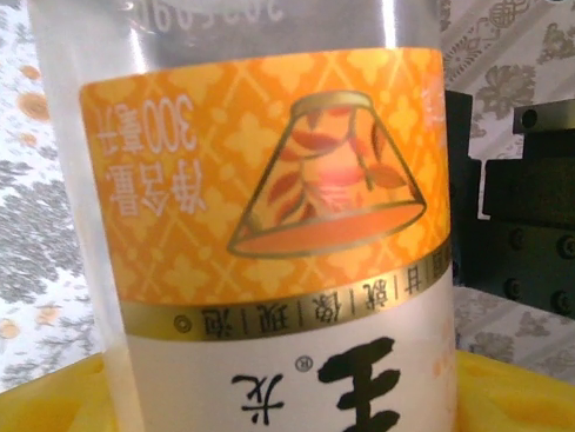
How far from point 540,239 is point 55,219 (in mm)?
376

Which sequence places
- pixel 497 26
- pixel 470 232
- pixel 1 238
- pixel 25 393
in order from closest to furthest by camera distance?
1. pixel 25 393
2. pixel 470 232
3. pixel 1 238
4. pixel 497 26

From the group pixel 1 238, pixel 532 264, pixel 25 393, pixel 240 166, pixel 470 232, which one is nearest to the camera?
pixel 240 166

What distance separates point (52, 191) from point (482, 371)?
0.413 m

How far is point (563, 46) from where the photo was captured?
1.706 ft

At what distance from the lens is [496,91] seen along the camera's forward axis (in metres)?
0.563

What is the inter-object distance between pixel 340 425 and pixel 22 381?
0.315m

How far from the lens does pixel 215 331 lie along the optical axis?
0.051m

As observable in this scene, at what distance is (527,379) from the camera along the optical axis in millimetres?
74

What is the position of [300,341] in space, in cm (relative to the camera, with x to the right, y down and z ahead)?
(0.1, 1.4, 5.1)

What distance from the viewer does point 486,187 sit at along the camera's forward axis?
0.509 feet

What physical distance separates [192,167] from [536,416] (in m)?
0.059

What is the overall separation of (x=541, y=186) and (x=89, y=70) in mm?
128

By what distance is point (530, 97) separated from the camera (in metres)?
0.553

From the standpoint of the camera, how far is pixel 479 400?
69 mm

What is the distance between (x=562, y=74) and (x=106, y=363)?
0.613 metres

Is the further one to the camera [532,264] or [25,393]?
[532,264]

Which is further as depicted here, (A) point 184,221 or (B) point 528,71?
(B) point 528,71

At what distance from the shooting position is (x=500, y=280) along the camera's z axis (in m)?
0.145

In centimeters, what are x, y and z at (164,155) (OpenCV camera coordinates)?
(-1.3, -0.6, 4.9)

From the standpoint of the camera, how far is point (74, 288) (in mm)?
363

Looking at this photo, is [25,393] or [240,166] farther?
[25,393]

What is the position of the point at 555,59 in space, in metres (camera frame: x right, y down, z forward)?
(0.314, -0.183, 0.528)
